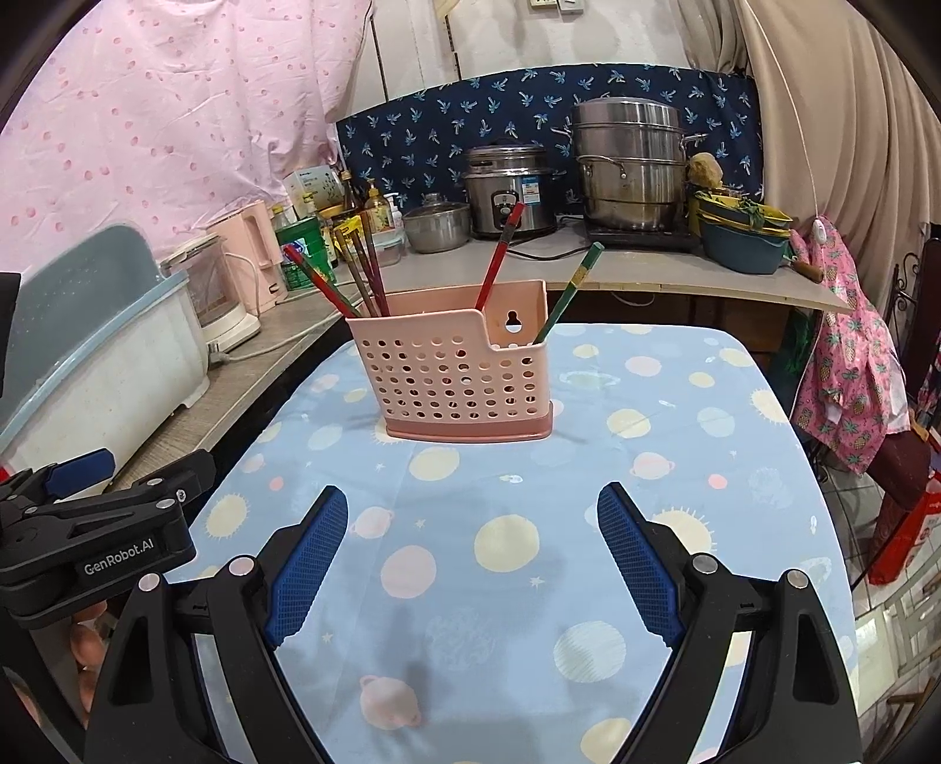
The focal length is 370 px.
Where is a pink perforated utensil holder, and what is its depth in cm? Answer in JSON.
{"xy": [446, 372], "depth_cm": 33.4}
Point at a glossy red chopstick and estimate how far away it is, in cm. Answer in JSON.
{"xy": [514, 218], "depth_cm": 28.1}
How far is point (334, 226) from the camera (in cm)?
95.8
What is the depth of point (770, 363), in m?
0.691
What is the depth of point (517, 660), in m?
0.196
